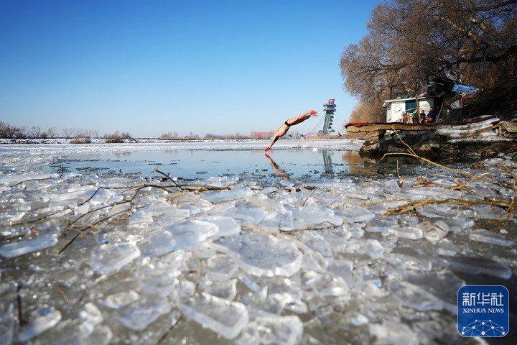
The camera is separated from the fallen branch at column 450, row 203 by 1.72 m.
